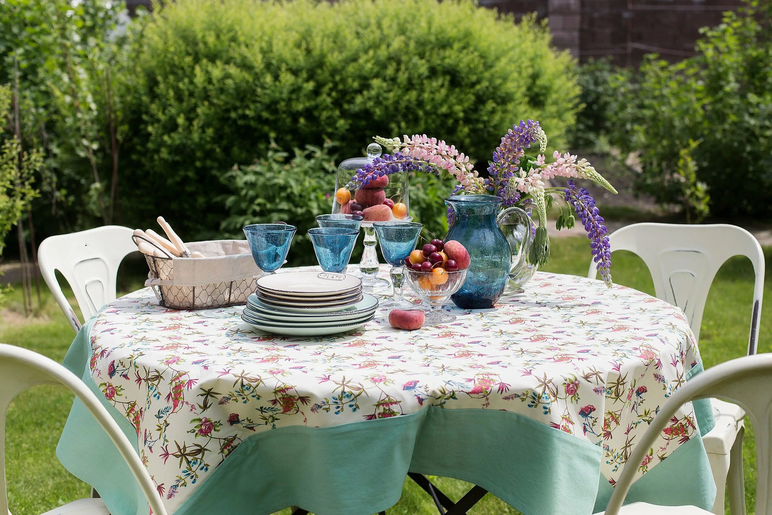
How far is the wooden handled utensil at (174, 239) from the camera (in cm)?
198.0
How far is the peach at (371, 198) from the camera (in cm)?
216.6
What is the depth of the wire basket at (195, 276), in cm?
189.0
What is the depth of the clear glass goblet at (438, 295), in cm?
172.1
